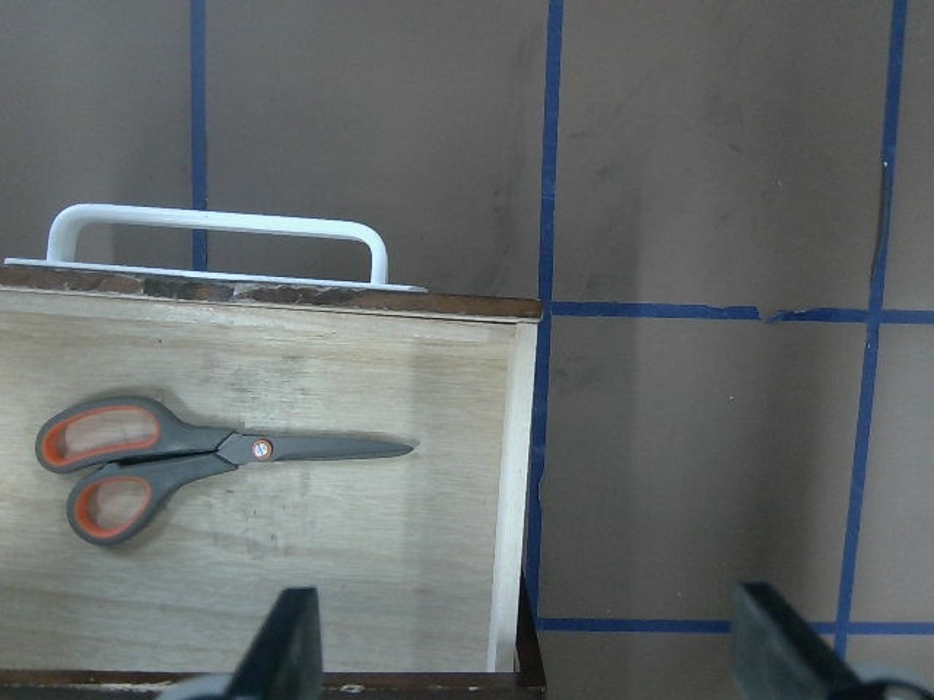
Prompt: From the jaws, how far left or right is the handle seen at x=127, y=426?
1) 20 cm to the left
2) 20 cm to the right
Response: 1

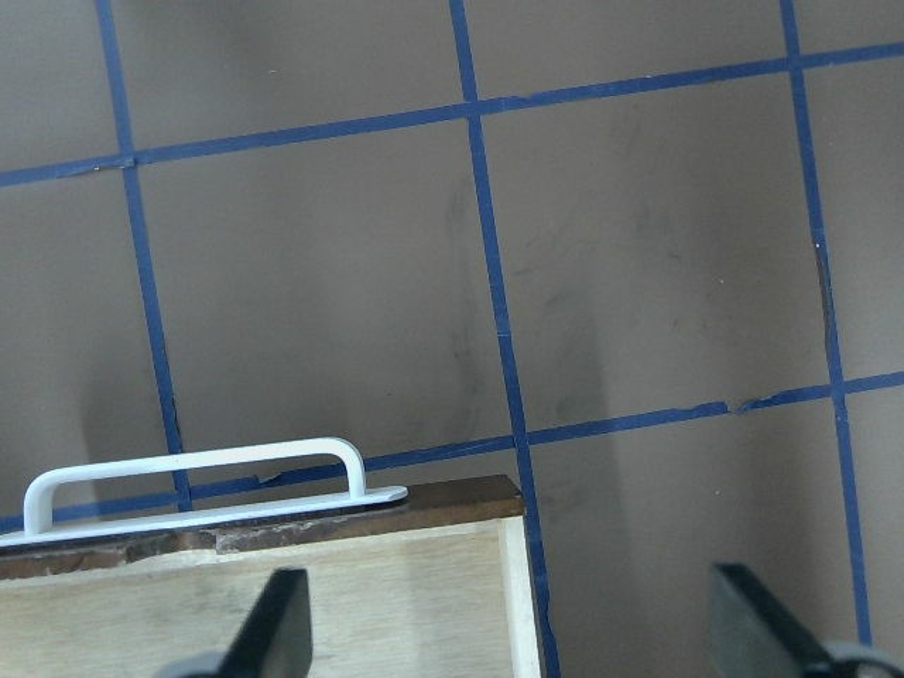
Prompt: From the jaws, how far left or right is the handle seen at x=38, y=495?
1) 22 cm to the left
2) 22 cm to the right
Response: 1

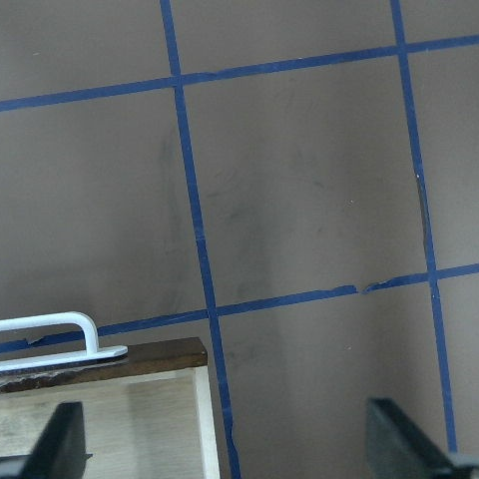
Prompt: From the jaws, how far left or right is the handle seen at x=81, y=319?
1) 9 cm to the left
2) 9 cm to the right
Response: 1

